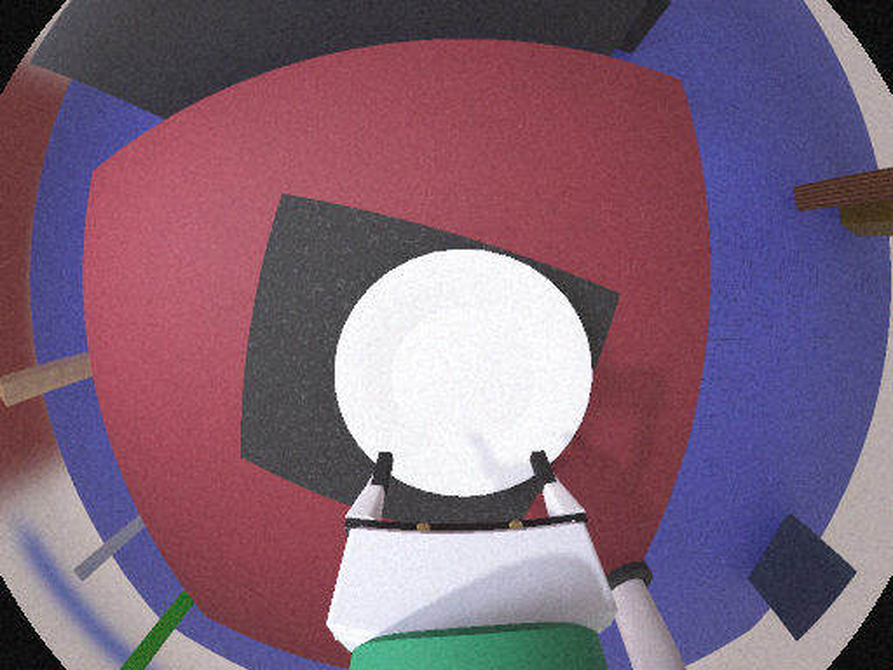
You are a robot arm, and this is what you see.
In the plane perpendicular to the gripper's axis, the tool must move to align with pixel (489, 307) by 0.027 m right and 0.046 m up.
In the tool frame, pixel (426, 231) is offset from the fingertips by 0.024 m left, 0.107 m up and 0.142 m forward.
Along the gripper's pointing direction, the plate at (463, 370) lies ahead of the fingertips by 0.115 m.
